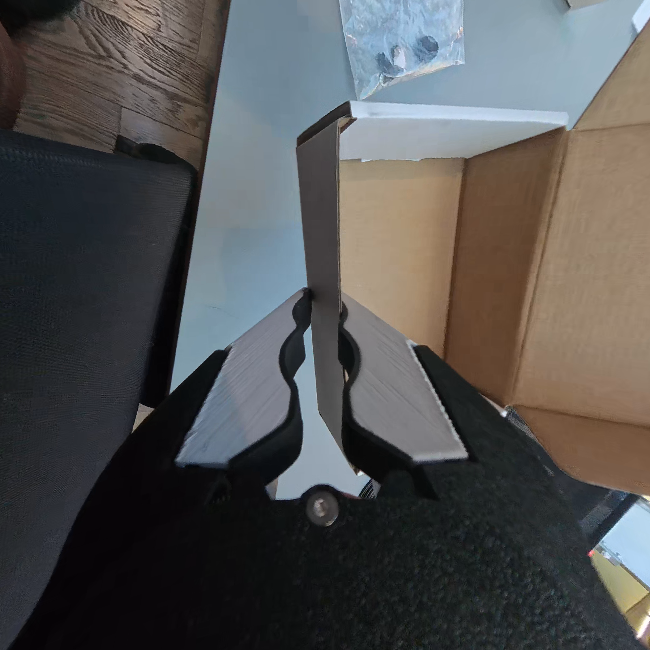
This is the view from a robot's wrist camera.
[request] How far does the spot at pixel (274, 40) lie from the point of view of this shot? Use a full sentence.
[reply] The spot at pixel (274, 40) has a depth from the camera of 22.9cm.
[request] Please give distance of the spot at pixel (448, 56) from the spot at pixel (587, 389). Use a full sentence.
[reply] The spot at pixel (448, 56) and the spot at pixel (587, 389) sit about 34.0cm from each other.
[request] How far do you reckon the spot at pixel (1, 641) is from the spot at pixel (629, 386)? Use a full sentence.
[reply] The spot at pixel (629, 386) lies at a distance from the spot at pixel (1, 641) of about 37.6cm.
